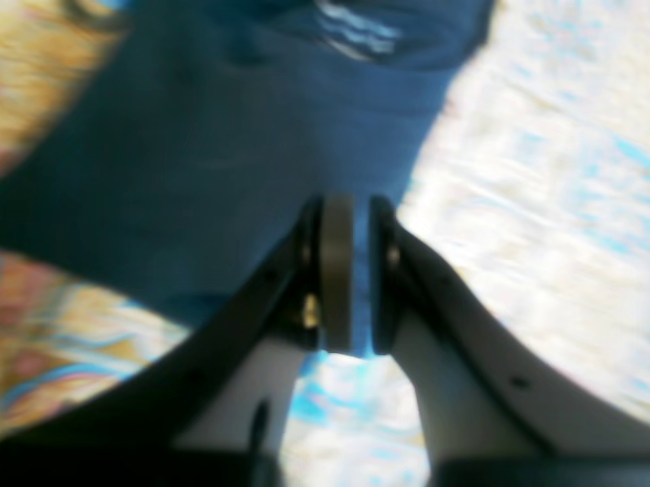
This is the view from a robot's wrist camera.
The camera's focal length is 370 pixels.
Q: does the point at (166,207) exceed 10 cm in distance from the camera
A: yes
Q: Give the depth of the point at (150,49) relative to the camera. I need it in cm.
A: 19.6 cm
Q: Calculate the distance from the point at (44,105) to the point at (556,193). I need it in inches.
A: 12.2 in
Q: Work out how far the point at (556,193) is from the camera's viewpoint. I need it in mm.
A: 249 mm
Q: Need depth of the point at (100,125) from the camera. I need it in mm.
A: 187 mm
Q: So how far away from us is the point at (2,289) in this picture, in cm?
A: 19.2 cm
